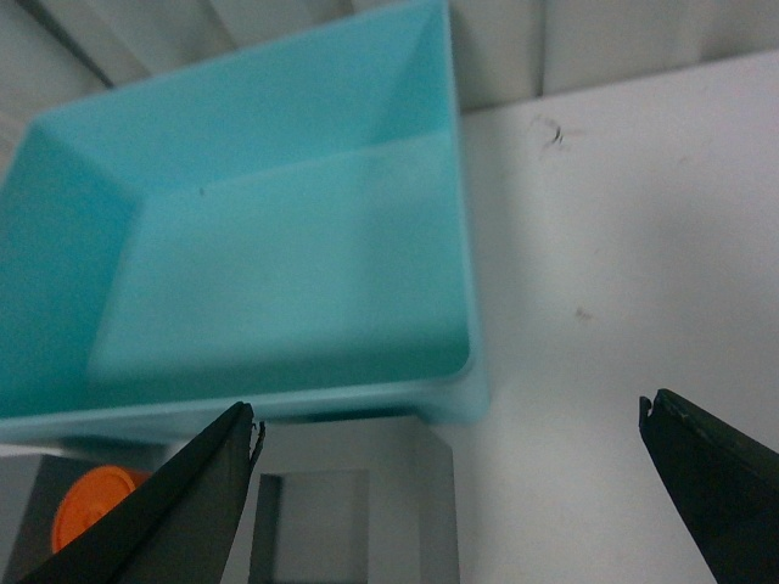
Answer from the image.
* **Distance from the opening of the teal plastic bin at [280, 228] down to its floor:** 10.1 cm
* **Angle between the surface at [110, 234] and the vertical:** 5°
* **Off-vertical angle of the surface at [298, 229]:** 88°
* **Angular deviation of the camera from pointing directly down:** 31°
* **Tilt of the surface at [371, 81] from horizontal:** 89°
